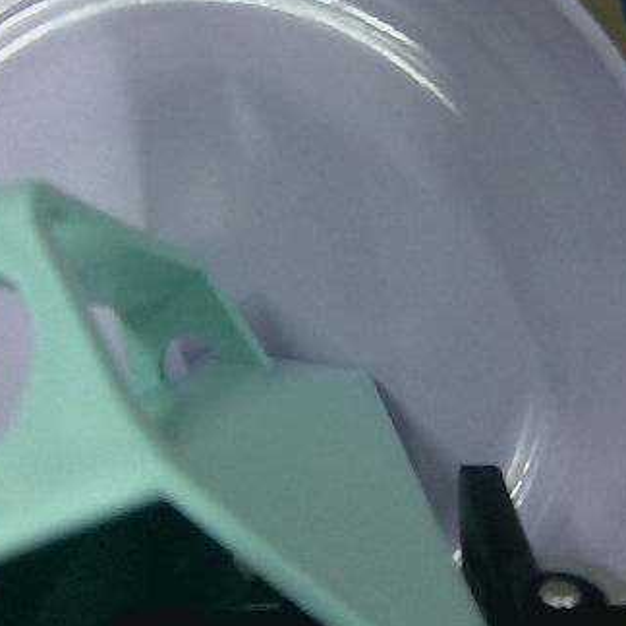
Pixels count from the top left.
[request] Relative to where the hand is now, is the pale mint-green faceted cup @ (209,466) left or right?
[reply] left
[request] lateral offset of the round lavender plate @ (364,120) from the gripper fingers, in cm? Use signs: + is right.
[reply] -1.0
[request] Can you tell how far the round lavender plate @ (364,120) is from the camera, in cm?
[reply] 18.6
[request] I want to know how far the pale mint-green faceted cup @ (209,466) is from the camera. In cm, please.
[reply] 10.0
